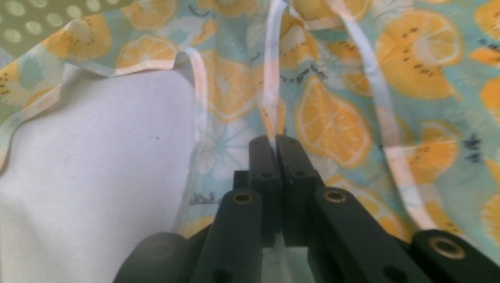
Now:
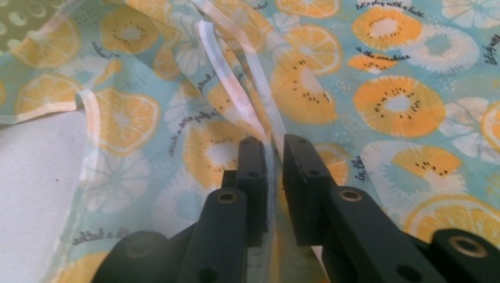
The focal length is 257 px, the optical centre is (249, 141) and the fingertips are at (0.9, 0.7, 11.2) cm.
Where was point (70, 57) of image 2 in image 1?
[167, 19]
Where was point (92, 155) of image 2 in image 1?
[202, 117]
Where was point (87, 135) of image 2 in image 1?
[196, 95]
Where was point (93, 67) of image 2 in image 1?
[188, 26]
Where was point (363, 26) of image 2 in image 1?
[487, 16]
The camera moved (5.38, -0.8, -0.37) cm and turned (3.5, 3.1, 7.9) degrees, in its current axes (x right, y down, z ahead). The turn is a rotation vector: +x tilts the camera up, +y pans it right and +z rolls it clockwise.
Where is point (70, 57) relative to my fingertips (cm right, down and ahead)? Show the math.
Same point in image 1: (167, 19)
Lens distortion: small
With the camera's turn undone = (167, 19) rotated by (-3.5, -3.1, -7.9) degrees = (139, 49)
Disparity in x = 139 - 70 = 69 px
Pixels from centre = 139 - 249 = -110 px
Depth = (focal length * move right - pixels from centre * move ahead) / disparity = (257 * 5.38 - (-110) * (-0.37)) / 69 = (1382.66 - 40.7) / 69 = 1341.96 / 69 = 19.4 cm
Right of the camera ≈ -13.7 cm
Down from the camera ≈ -6.4 cm
From the fingertips = (right, down, depth) - fingertips = (-13.7, -6.4, 19.4) - (0.9, 0.7, 11.2) = (-14.6, -7.1, 8.2) cm
Between the fingers? no
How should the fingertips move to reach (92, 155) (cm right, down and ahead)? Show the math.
Same point in image 1: (202, 117)
Lens distortion: small
With the camera's turn undone = (202, 117) rotated by (-3.5, -3.1, -7.9) degrees = (186, 140)
Disparity in x = 186 - 92 = 94 px
Pixels from centre = 186 - 249 = -63 px
Depth = (focal length * move right - pixels from centre * move ahead) / disparity = (257 * 5.38 - (-63) * (-0.37)) / 94 = (1382.66 - 23.31) / 94 = 1359.35 / 94 = 14.5 cm
Right of the camera = (x - centre x) * depth / focal length = (92 - 249) * 14.5 / 257 = -8.9 cm
Down from the camera = (y - centre y) * depth / focal length = (155 - 141) * 14.5 / 257 = 0.8 cm
From the fingertips = (right, down, depth) - fingertips = (-8.9, 0.8, 14.5) - (0.9, 0.7, 11.2) = (-9.8, 0.1, 3.3) cm
Between the fingers? no
